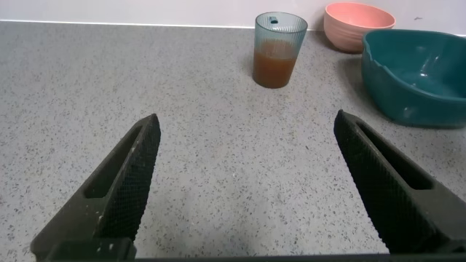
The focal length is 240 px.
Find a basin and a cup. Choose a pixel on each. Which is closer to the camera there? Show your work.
Basin: at (418, 76), depth: about 46.5 cm
Cup: at (280, 49), depth: about 37.4 cm
Comparison: 37.4 < 46.5
Answer: cup
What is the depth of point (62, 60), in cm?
47.6
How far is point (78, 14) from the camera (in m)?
0.581
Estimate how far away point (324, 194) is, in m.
0.284
